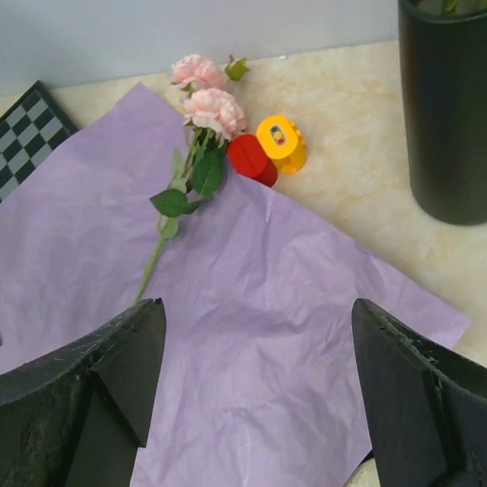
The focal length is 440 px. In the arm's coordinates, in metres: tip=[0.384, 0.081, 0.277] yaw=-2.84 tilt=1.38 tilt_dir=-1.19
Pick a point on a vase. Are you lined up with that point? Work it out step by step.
Vase: pixel (471, 50)
Going straight down, the gripper lands at: (378, 409)
Error right in the picture ≈ 0.102 m
Error up in the picture ≈ 0.152 m
Picture right, in the arm's axes = (cos(yaw), sin(yaw)) = (cos(-2.84), sin(-2.84)) = (-0.955, -0.297)
Picture up, in the arm's axes = (-sin(yaw), cos(yaw)) = (0.297, -0.955)
Move = error right × picture right + error up × picture up = 0.102 × (-0.955, -0.297) + 0.152 × (0.297, -0.955) = (-0.052, -0.175) m
Goal = tip + move = (0.384, 0.081) + (-0.052, -0.175) = (0.332, -0.094) m
Length of the move = √((-0.052)² + (-0.175)²) = 0.183 m
Lined up (within 0.02 m)? 0.183 ≥ 0.02, so no
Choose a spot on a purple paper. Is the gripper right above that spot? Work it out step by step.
Purple paper: pixel (262, 276)
Going straight down, the gripper lands at: (378, 409)
Error right in the picture ≈ -0.094 m
Error up in the picture ≈ 0.127 m
Picture right, in the arm's axes = (cos(yaw), sin(yaw)) = (cos(-2.84), sin(-2.84)) = (-0.955, -0.297)
Picture up, in the arm's axes = (-sin(yaw), cos(yaw)) = (0.297, -0.955)
Move = error right × picture right + error up × picture up = -0.094 × (-0.955, -0.297) + 0.127 × (0.297, -0.955) = (0.127, -0.093) m
Goal = tip + move = (0.384, 0.081) + (0.127, -0.093) = (0.511, -0.012) m
Length of the move = √(0.127² + (-0.093)²) = 0.157 m
Lined up (within 0.02 m)? 0.157 ≥ 0.02, so no
